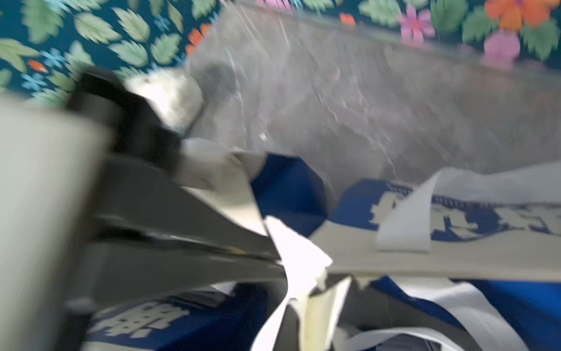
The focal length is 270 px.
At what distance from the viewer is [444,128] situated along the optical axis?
34.3cm

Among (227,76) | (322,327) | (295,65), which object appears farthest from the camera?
(227,76)

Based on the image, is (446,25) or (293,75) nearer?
(446,25)

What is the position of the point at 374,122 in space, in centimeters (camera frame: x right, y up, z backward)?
(13.9, 7.3, -38.6)

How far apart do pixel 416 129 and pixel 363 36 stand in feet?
0.638

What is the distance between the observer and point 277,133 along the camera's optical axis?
1.482ft

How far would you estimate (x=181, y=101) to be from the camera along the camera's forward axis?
0.462 m

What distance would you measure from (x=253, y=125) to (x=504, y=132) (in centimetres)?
36.1

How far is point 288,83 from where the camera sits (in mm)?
478

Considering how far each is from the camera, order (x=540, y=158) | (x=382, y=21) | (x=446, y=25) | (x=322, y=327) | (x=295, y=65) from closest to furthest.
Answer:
(x=322, y=327), (x=540, y=158), (x=446, y=25), (x=382, y=21), (x=295, y=65)

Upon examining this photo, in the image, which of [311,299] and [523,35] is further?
[523,35]

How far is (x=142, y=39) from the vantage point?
1.924 ft

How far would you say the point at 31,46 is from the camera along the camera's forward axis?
472 millimetres

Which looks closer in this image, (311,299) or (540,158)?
(311,299)

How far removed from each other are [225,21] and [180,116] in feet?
0.943

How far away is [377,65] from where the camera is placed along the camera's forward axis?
41.5 cm

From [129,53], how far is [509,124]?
685 millimetres

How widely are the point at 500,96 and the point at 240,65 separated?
43.9 centimetres

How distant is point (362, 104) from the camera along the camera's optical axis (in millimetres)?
404

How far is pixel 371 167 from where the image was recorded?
1.202 ft

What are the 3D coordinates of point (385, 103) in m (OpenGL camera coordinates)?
(0.158, 0.100, -0.389)

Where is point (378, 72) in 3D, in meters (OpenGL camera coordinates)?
(0.157, 0.153, -0.411)

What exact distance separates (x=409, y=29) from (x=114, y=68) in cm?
57.8
